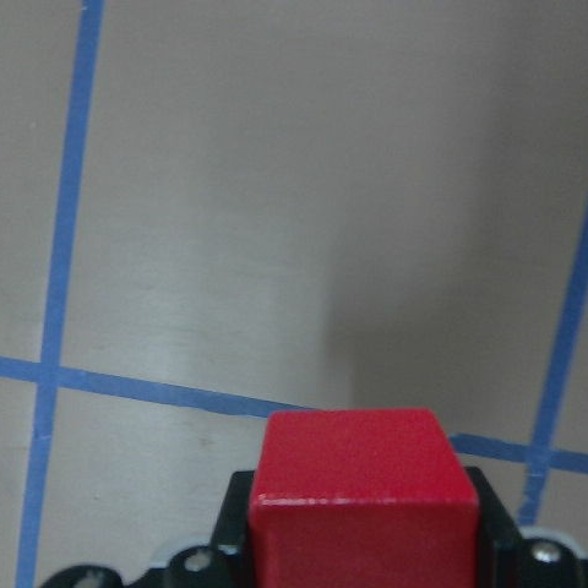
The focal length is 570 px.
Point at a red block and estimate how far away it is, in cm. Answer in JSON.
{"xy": [364, 499], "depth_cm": 12.7}
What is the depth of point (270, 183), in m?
0.262
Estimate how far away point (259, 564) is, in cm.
12.9
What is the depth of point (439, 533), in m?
0.129
